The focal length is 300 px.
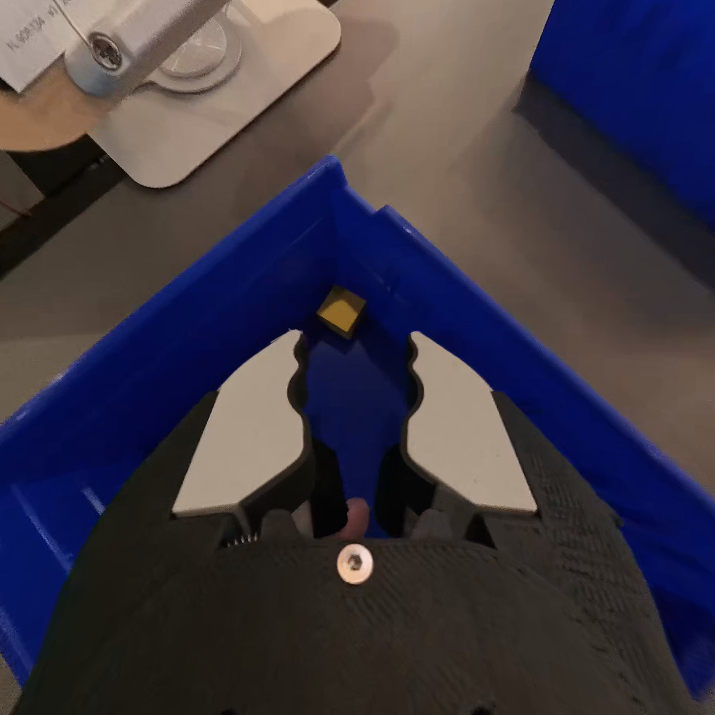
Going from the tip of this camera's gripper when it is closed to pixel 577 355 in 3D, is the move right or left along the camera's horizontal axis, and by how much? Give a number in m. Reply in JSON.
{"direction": "right", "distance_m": 0.159}

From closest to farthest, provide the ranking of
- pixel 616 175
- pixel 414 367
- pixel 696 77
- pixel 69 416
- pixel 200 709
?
pixel 200 709, pixel 414 367, pixel 69 416, pixel 696 77, pixel 616 175

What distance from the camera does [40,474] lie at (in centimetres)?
14.4

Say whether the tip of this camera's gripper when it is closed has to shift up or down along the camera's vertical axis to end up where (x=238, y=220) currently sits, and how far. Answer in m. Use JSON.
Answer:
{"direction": "up", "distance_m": 0.100}

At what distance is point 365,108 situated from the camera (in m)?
0.254

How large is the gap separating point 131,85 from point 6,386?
22.8 cm

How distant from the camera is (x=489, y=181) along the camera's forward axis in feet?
0.787

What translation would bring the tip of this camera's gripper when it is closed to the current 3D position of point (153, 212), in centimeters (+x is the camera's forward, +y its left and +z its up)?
(9.9, 16.4, 10.7)

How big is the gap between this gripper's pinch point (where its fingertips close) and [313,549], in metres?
0.102

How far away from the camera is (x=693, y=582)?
0.141 metres

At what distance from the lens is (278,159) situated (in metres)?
0.248

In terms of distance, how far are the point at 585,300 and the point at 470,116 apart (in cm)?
17.8

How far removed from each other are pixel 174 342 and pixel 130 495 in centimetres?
9.6

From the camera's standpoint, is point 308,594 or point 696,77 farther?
point 696,77

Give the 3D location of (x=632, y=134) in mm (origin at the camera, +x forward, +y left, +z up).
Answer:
(226, -206, 167)

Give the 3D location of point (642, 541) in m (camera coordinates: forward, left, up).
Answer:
(0.148, -0.141, -0.091)

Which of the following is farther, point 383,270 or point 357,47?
point 357,47

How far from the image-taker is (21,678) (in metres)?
0.101

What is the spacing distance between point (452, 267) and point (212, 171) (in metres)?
0.233

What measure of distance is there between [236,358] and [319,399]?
6.2 centimetres

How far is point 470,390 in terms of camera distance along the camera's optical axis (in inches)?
3.64

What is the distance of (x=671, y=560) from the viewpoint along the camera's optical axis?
0.143 m

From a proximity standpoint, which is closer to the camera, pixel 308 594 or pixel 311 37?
pixel 308 594

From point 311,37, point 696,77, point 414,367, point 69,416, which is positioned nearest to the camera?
point 414,367

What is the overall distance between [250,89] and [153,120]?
0.085 metres

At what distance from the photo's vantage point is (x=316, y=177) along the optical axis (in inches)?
5.12

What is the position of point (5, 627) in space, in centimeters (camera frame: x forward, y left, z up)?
(10.6, 12.4, -9.5)
